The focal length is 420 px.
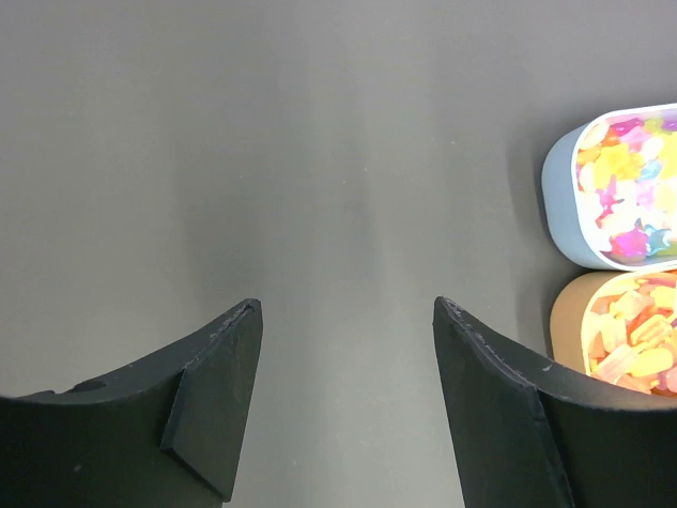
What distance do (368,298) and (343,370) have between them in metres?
0.051

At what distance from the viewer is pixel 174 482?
0.078 metres

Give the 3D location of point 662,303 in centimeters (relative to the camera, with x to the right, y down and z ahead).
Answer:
(22.4, 3.4, 28.3)

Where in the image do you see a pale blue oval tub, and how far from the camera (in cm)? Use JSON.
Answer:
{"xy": [565, 185], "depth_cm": 26.2}

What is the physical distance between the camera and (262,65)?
0.281 meters

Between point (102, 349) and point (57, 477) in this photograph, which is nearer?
point (57, 477)

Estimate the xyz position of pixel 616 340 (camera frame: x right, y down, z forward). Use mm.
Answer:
(189, 59, 278)

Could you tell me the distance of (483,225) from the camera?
292 mm

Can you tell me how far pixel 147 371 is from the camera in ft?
0.275

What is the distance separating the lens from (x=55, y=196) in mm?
267

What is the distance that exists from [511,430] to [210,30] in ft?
0.973

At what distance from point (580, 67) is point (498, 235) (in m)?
0.139

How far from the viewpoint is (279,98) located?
0.282 metres

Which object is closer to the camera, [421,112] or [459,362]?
[459,362]

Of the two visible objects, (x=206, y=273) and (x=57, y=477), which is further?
(x=206, y=273)

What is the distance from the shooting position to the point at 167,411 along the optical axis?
75mm

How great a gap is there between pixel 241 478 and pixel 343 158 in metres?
0.223

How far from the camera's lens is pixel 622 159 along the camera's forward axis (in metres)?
0.278
